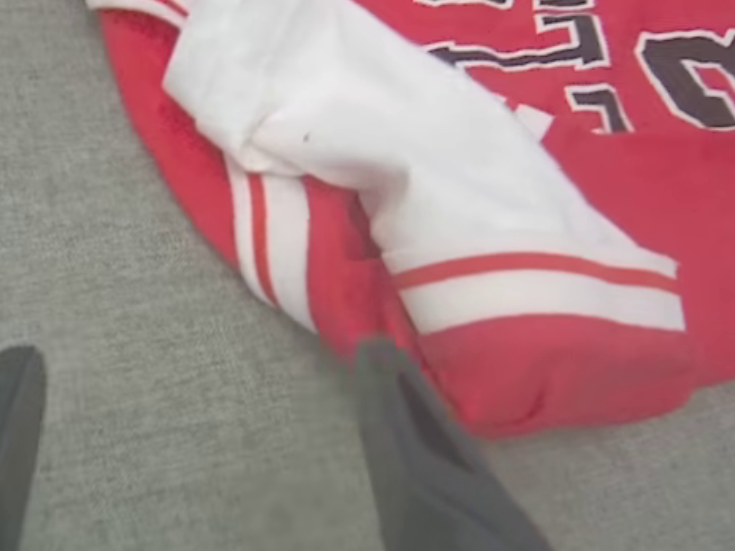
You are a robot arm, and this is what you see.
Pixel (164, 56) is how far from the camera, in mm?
Somewhere near 206 mm.
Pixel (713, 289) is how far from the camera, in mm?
Somewhere near 230 mm.
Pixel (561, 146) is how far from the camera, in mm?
Somewhere near 241 mm.
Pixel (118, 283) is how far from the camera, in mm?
Somewhere near 181 mm.
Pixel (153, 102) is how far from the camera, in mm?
Somewhere near 201 mm.
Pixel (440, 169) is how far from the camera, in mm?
Somewhere near 171 mm.
